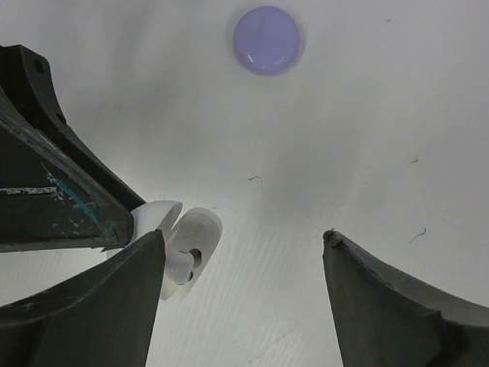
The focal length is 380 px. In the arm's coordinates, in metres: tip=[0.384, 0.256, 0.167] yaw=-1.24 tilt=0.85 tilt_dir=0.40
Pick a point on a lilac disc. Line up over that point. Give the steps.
Lilac disc: pixel (265, 42)
Going straight down, the gripper lands at: (259, 208)
Gap right in the image ≈ 0.005 m
Gap up in the image ≈ 0.123 m
Image right, in the arm's axes = (cos(yaw), sin(yaw)) = (cos(-1.24), sin(-1.24)) = (0.325, -0.946)
Image up, in the arm's axes = (-sin(yaw), cos(yaw)) = (0.946, 0.325)
Move = gap right × image right + gap up × image up = 0.005 × (0.325, -0.946) + 0.123 × (0.946, 0.325) = (0.118, 0.035) m
Target = tip + move = (0.384, 0.256) + (0.118, 0.035) = (0.502, 0.291) m
Distance to move = √(0.118² + 0.035²) = 0.123 m
Lined up to begin with (within 0.02 m)? 0.123 ≥ 0.02, so no
